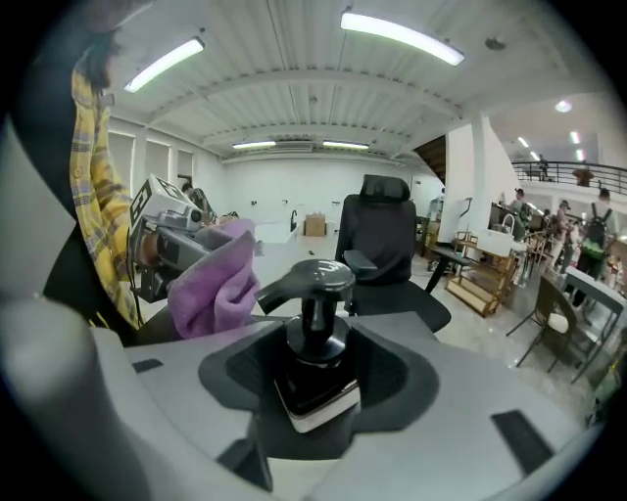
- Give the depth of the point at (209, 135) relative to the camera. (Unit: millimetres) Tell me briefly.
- The point at (209, 135) has a depth from the camera of 2840 millimetres.
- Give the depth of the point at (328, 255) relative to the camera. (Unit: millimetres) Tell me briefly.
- The point at (328, 255) has a depth from the camera of 2921 millimetres.
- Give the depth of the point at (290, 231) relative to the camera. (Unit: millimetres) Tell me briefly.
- The point at (290, 231) has a depth from the camera of 1991 millimetres.
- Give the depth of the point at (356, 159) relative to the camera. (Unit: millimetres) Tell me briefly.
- The point at (356, 159) has a depth from the camera of 4217 millimetres.
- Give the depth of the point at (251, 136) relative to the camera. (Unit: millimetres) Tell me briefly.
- The point at (251, 136) has a depth from the camera of 3052 millimetres.
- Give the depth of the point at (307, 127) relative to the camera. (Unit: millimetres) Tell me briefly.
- The point at (307, 127) has a depth from the camera of 2924 millimetres.
